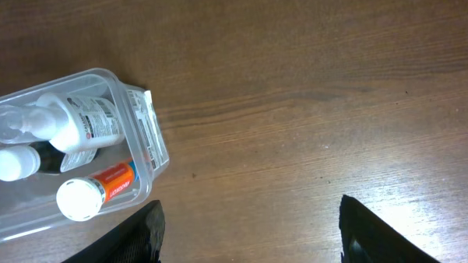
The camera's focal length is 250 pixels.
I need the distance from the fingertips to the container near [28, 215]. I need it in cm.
40.5 cm
